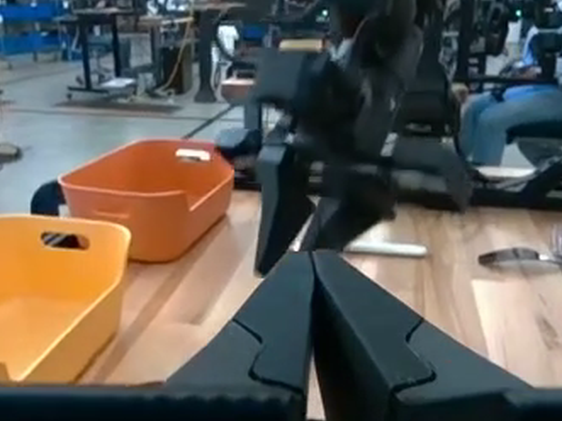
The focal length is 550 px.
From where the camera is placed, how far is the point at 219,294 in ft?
1.667

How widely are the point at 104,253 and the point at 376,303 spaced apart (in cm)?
41.3

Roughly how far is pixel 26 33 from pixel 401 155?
18.964ft

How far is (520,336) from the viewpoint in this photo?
448 millimetres

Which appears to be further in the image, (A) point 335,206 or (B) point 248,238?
(B) point 248,238

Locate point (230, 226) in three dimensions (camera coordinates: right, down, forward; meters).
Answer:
(-0.061, 0.019, 0.654)

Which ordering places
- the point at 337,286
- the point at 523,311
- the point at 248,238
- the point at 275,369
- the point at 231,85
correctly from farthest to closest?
the point at 231,85 > the point at 248,238 > the point at 523,311 > the point at 337,286 > the point at 275,369

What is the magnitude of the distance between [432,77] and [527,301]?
0.939 ft

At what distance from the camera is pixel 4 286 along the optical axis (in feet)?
1.538

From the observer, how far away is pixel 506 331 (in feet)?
1.485

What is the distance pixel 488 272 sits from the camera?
0.550 meters

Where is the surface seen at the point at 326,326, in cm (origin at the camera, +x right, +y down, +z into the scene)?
(0.7, 1.8, 8.6)

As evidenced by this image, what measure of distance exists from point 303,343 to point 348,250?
52.8 cm

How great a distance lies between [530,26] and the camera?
1725mm

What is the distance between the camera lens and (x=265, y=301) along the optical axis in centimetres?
8.1

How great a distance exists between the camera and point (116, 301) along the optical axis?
416 millimetres

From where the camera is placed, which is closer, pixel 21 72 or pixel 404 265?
pixel 404 265

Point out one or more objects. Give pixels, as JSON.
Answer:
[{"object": "orange bin", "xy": [146, 194]}]
